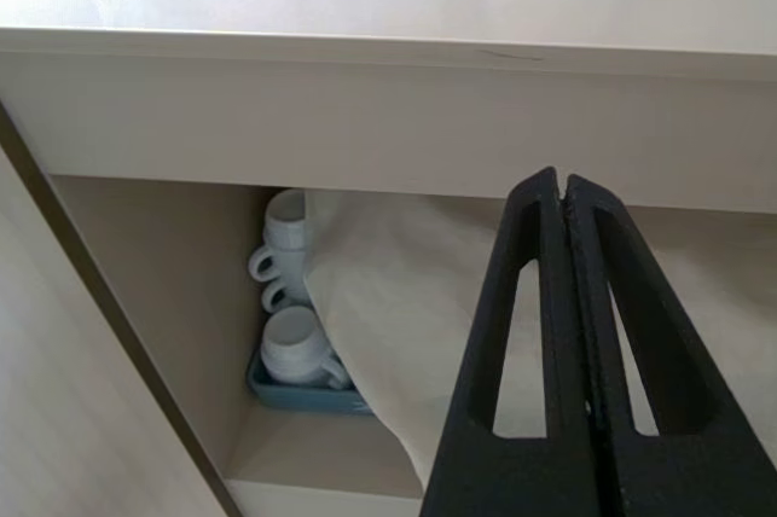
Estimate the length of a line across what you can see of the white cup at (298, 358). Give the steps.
True span ≈ 8.0 cm
Endpoints: (275, 313), (313, 385)
Span in pixels = √((313 − 275)² + (385 − 313)²) = 81 px
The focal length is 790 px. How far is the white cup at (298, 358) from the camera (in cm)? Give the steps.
Distance from the camera = focal length × true span / span in pixels = 790 × 8.0 / 81 = 78.0 cm
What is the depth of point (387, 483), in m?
0.739
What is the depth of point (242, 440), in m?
0.770
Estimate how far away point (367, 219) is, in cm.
71.7
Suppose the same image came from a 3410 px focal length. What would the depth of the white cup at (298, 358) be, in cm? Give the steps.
Distance from the camera = focal length × true span / span in pixels = 3410 × 8.0 / 81 = 336.8 cm
